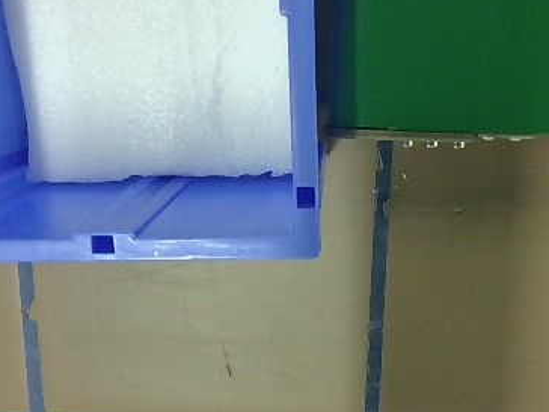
<question>Of the two, the surface at (27, 409) and the surface at (115, 76), which is closest to the camera? Reply in plain English.</question>
<answer>The surface at (115, 76) sits closer.</answer>
<question>Along the viewing direction, how far away is the surface at (100, 221)? (Unit: inches) Reply in plain English.</question>
<answer>13.9 in or so.</answer>
<question>Under 35 in from the camera, the surface at (415, 227)? Answer yes or no.</question>
<answer>yes</answer>
<question>Does the surface at (24, 165) fall at a range of less than 8 in from the camera? Answer yes or no.</question>
<answer>no</answer>
<question>How much distance lies between the surface at (499, 332) and the surface at (100, 221), point to point? (Unit: inches) Reply in plain English.</question>
<answer>11.1 in</answer>
<question>From where this photo was taken, how far away is the surface at (226, 378)? (Unit: inches) Reply in plain English.</question>
<answer>It's roughly 19.6 in from the lens.</answer>
<question>Is it more than 7.5 in from the camera to the surface at (499, 332)? Answer yes or no.</question>
<answer>yes</answer>
